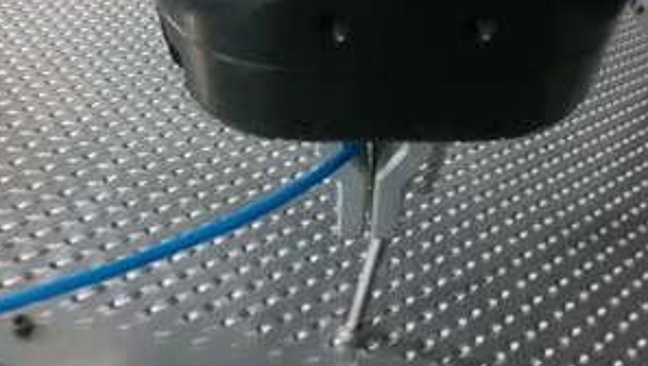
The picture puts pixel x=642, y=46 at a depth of 29.6 inches.
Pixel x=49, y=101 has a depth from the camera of 19.4 inches.
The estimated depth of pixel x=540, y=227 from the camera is 18.3 inches.
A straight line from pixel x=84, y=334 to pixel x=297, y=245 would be 5.4 inches long.
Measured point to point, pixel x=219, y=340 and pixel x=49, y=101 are 10.0 inches apart.
